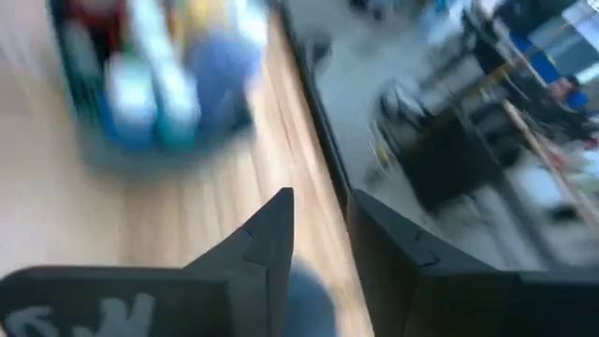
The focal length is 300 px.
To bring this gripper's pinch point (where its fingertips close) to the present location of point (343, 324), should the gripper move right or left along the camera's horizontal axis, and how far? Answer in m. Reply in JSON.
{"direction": "right", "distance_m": 0.041}

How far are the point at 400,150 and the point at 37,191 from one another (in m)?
2.572

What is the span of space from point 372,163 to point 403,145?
16.53 inches

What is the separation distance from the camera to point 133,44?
0.248 m

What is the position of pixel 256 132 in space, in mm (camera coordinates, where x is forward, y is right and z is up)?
(411, -54, 51)

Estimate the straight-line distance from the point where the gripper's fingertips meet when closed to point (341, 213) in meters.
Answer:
0.329

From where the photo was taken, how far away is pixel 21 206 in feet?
0.718

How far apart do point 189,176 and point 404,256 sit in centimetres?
28.5

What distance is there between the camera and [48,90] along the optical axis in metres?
0.270

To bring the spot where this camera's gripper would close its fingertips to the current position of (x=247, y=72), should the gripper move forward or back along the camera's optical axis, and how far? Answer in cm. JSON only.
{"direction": "forward", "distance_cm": 12.5}

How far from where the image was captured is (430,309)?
5.4 cm

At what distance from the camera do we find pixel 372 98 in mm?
2928

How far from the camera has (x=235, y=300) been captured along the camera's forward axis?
0.040m

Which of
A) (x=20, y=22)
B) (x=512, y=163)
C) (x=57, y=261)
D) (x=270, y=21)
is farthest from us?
(x=512, y=163)

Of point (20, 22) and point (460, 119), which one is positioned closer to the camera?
point (20, 22)

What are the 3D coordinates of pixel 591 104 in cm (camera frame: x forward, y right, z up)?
(257.1, 253.0, 56.1)

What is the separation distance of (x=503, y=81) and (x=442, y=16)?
292.7cm

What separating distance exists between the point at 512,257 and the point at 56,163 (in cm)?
310.6

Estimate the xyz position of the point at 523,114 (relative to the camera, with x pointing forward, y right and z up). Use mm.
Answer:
(2306, 1746, 425)

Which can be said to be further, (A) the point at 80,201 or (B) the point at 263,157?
(B) the point at 263,157

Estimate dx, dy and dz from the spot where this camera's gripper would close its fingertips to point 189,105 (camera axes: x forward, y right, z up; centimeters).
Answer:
(11.8, -9.1, 6.7)

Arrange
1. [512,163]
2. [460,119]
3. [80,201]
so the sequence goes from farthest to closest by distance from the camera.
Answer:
1. [512,163]
2. [460,119]
3. [80,201]

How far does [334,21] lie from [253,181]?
137.89 inches

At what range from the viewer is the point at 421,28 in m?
5.116

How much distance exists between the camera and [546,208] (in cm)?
285.8

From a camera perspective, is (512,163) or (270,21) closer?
(270,21)

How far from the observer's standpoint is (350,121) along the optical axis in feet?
8.016
